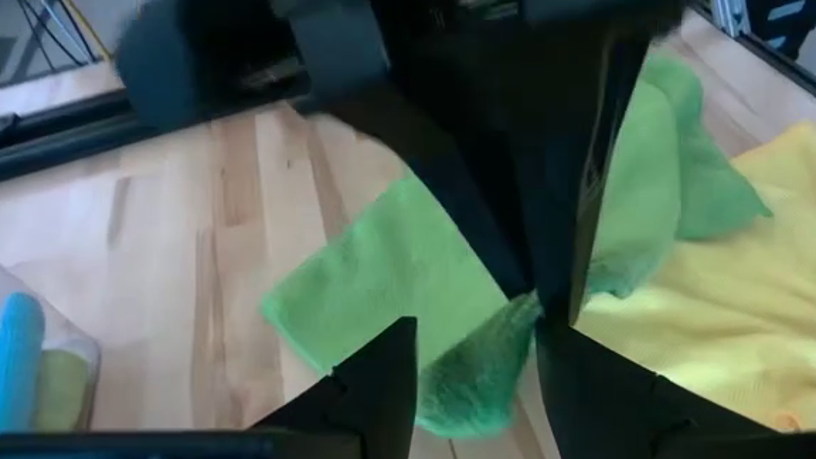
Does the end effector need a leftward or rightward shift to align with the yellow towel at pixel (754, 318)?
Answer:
Right.
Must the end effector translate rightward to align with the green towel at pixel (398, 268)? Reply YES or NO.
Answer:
NO
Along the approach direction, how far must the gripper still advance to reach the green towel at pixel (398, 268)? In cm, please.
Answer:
18.8 centimeters in the pointing direction.
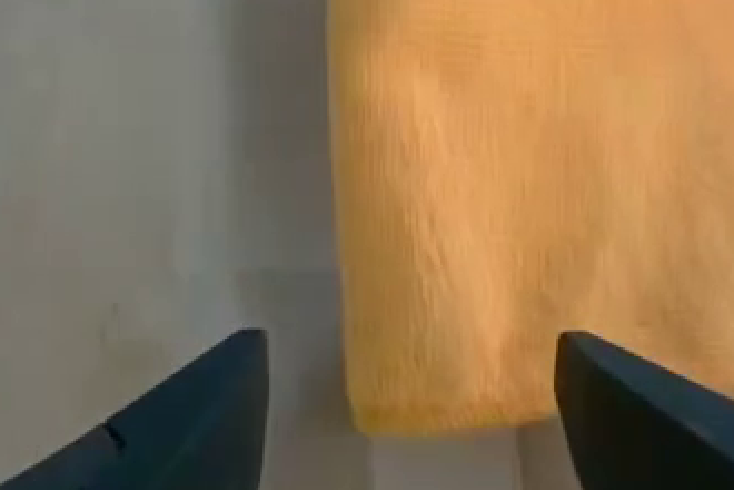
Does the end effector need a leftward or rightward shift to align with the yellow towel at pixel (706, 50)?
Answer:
Right.
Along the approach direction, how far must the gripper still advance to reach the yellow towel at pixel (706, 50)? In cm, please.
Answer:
7.5 centimeters in the pointing direction.
